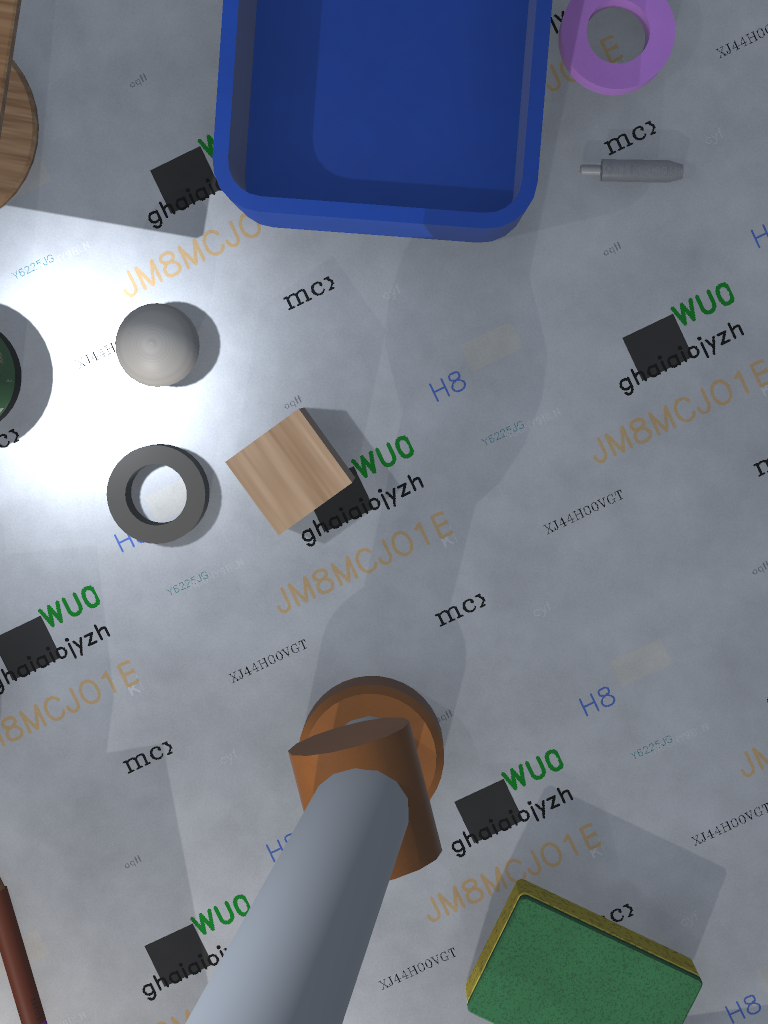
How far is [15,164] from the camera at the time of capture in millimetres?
894

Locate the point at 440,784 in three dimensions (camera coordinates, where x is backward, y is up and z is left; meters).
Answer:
(-0.922, -0.145, -0.030)

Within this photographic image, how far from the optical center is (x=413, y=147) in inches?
35.22

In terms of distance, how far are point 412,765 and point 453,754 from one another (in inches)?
5.55

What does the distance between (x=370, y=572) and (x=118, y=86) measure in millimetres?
285

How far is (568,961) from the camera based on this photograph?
0.892 m

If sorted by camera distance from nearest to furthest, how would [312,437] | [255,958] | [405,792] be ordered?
1. [255,958]
2. [405,792]
3. [312,437]

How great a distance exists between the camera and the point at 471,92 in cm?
89.2

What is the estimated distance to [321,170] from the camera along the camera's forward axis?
896 mm

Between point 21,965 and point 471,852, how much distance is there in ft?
0.812

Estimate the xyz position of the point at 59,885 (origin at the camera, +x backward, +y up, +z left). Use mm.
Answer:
(-930, -201, 175)

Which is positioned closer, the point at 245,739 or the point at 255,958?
the point at 255,958

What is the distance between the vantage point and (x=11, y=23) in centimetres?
69.1

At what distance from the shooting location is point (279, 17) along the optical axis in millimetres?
891

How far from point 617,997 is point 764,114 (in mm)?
462

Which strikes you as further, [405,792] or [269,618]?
[269,618]

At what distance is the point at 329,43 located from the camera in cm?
89.2
